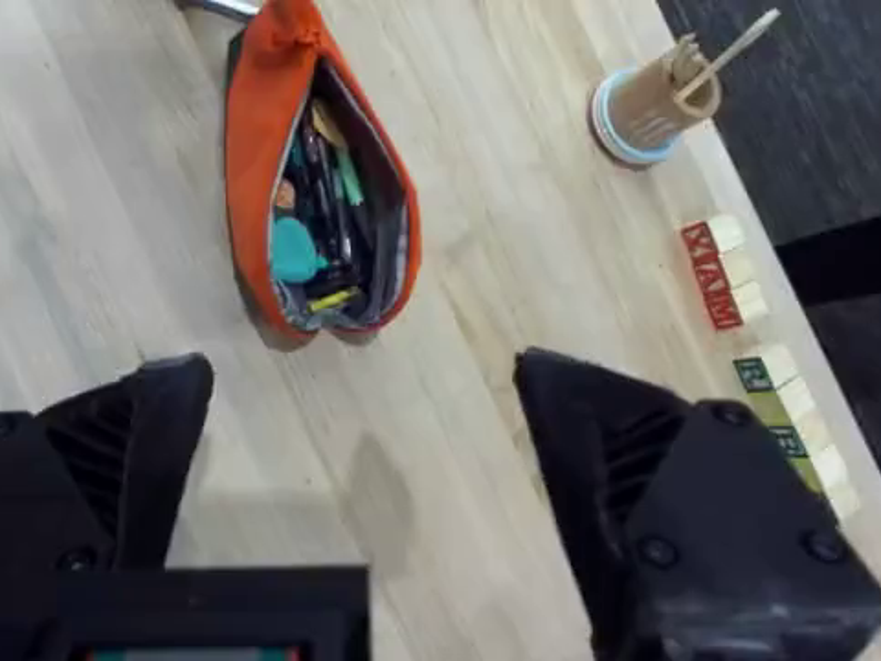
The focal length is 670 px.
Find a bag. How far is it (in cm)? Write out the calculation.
Pixel: (323, 213)
Edge pixels: (226, 175), (397, 157)
Span in pixels = √((397 - 226)² + (175 - 157)²) = 172 px
Physical span ≈ 10.8 cm
Distance from the camera = focal length · physical span / span in pixels = 670 · 10.8 / 172 = 42.1 cm
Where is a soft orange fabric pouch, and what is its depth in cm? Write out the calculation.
Pixel: (287, 65)
Edge pixels: (226, 174), (399, 157)
Span in pixels = √((399 - 226)² + (174 - 157)²) = 174 px
Physical span ≈ 10.9 cm
Distance from the camera = focal length · physical span / span in pixels = 670 · 10.9 / 174 = 42.0 cm
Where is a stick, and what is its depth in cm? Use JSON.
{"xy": [747, 37], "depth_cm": 48.7}
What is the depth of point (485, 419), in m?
0.493
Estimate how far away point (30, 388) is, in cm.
40.9
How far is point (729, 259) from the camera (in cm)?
54.4
